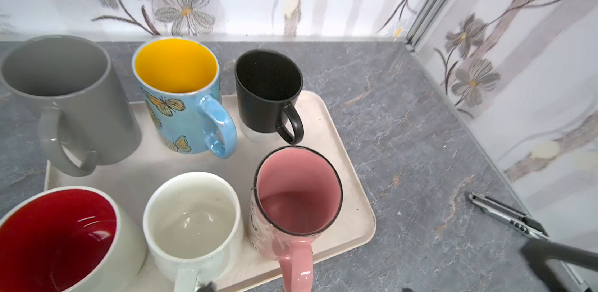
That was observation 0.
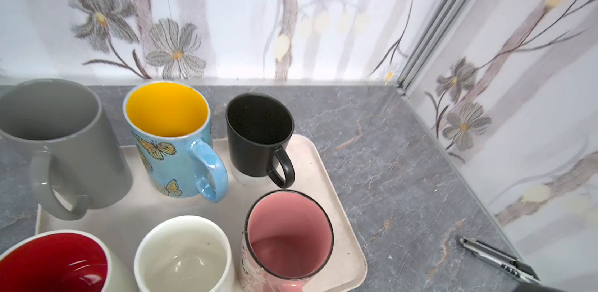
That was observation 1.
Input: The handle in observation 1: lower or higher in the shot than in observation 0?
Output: lower
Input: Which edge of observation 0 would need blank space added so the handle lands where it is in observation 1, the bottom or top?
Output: top
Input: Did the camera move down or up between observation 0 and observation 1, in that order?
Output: up
